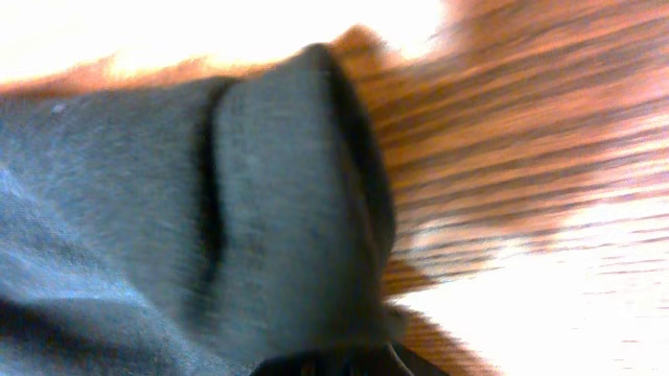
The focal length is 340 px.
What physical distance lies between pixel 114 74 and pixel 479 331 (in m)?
0.111

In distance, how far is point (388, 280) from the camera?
8.9 centimetres

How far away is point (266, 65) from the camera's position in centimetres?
6.6

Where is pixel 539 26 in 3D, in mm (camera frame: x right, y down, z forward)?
(33, -25, 52)

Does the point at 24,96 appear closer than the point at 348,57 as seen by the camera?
No

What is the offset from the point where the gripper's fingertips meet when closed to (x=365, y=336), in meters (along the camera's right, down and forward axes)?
(0.007, -0.005, -0.028)

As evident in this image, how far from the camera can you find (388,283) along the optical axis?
9.0cm

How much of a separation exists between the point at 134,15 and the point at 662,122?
0.098m

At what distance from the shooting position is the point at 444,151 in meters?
0.067

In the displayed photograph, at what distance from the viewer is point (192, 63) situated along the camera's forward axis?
7.0cm

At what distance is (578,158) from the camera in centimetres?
6.1

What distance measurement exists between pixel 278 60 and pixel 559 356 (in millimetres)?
101

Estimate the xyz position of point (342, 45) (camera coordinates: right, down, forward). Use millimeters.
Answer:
(2, -26, 61)

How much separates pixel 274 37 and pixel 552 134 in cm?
5.4

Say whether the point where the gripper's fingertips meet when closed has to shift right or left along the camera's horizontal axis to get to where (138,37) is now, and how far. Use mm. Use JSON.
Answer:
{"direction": "left", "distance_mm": 40}

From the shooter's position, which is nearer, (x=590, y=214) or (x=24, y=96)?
(x=590, y=214)

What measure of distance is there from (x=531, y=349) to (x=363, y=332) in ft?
0.175

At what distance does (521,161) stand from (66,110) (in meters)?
0.102

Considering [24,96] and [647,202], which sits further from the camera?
[24,96]

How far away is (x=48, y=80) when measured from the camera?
8.2 centimetres

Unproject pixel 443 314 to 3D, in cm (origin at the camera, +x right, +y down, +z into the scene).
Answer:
(3.0, 3.5, 9.1)

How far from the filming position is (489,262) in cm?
7.8

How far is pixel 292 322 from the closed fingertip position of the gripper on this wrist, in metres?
0.024

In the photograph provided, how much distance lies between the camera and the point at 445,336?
0.312 ft
